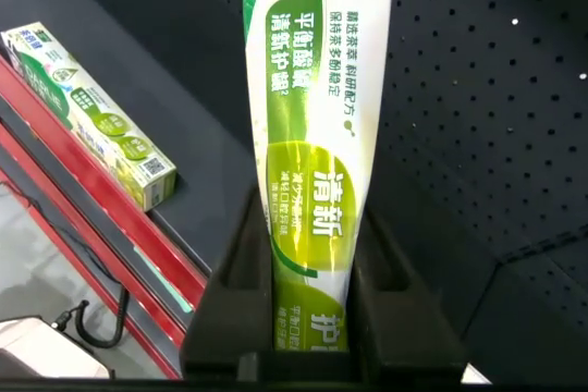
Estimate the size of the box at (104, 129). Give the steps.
Physical size ≈ 22.7 cm
Endpoints: (11, 29), (166, 196)
Size in the image = sqrt((166 - 11)^2 + (196 - 29)^2) = 228 px
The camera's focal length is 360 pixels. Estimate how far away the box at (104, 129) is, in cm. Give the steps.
Distance from the camera = focal length * physical size / size in the image = 360 * 22.7 / 228 = 35.8 cm
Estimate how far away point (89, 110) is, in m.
0.337
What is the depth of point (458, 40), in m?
0.367
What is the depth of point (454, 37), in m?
0.368
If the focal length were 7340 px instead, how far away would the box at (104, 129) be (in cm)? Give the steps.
Distance from the camera = focal length * physical size / size in the image = 7340 * 22.7 / 228 = 730.8 cm
